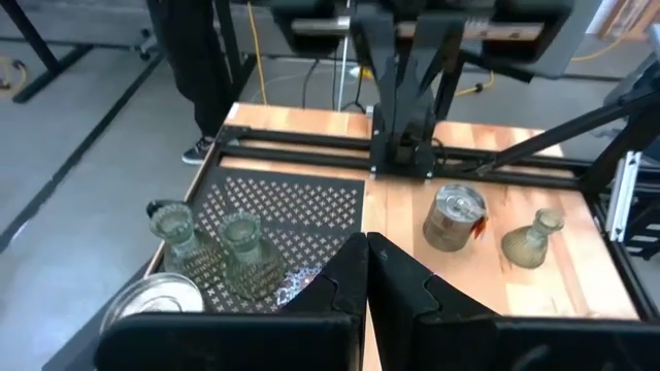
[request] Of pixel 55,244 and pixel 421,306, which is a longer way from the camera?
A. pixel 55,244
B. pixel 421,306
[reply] A
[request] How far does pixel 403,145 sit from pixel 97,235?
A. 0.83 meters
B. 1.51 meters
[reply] B
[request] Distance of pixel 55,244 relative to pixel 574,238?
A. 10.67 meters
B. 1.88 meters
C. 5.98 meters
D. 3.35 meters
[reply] B
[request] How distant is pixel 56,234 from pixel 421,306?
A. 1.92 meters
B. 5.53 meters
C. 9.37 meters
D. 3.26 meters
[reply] A
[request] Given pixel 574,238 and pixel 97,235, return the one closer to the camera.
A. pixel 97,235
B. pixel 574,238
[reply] B
